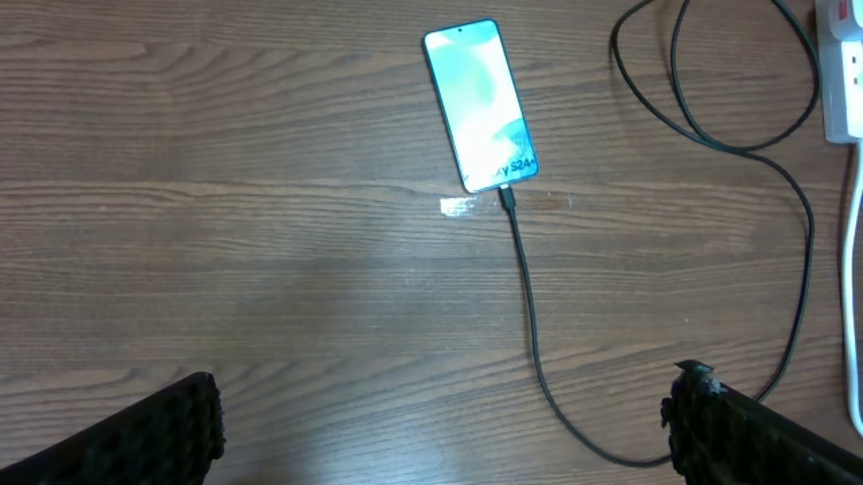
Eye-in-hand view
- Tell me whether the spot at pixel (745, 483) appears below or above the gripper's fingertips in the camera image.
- below
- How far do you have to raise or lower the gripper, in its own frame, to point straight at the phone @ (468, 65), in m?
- up by 0.041 m
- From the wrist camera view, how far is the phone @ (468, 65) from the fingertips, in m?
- roughly 0.379 m
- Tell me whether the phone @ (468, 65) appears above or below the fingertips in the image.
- above
